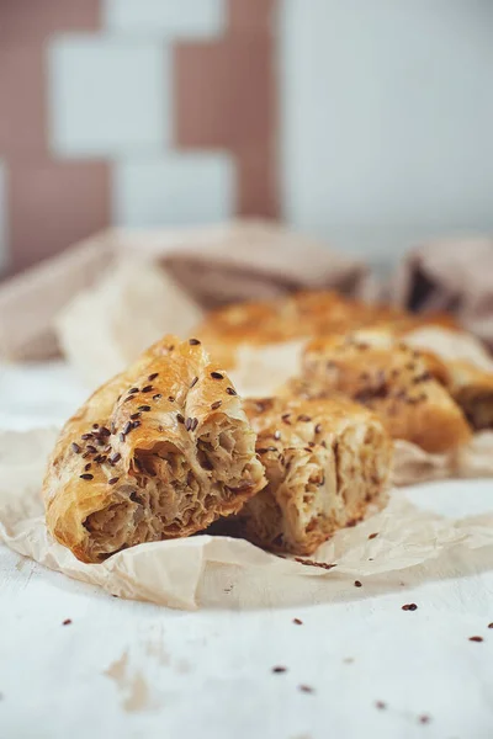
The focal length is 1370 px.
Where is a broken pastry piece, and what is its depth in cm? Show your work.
Location: (152, 455)
Endpoints: (56, 538), (231, 386)
Size in pixels = sqrt((231 - 56)^2 + (538 - 386)^2) = 232 px
True size ≈ 8.5 cm
Depth = focal length * true size / size in pixels = 1370 * 8.5 / 232 = 50.2 cm
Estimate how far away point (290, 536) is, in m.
0.52
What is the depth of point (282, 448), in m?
0.53
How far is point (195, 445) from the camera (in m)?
0.50
